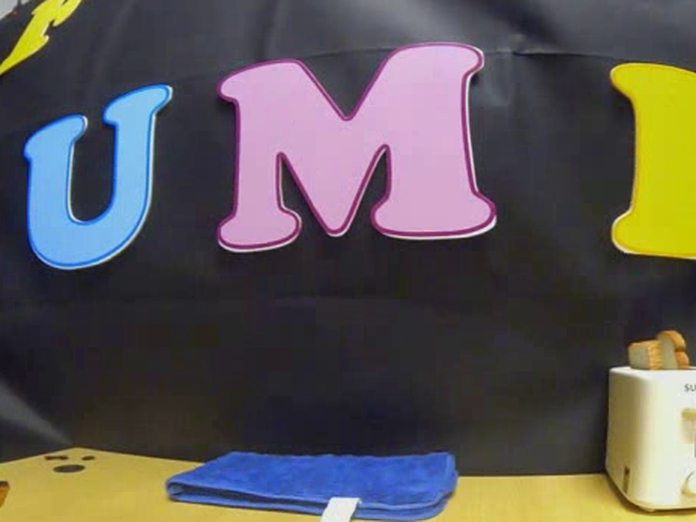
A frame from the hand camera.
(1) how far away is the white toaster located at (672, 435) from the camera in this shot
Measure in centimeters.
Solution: 37.0 centimeters
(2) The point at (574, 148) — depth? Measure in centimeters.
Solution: 58.4 centimeters
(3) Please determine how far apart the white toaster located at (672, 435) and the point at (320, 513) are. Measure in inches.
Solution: 15.8 inches
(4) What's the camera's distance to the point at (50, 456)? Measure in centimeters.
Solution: 76.4 centimeters
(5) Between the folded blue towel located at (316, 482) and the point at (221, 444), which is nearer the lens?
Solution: The folded blue towel located at (316, 482)
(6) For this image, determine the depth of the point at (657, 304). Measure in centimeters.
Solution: 55.3 centimeters
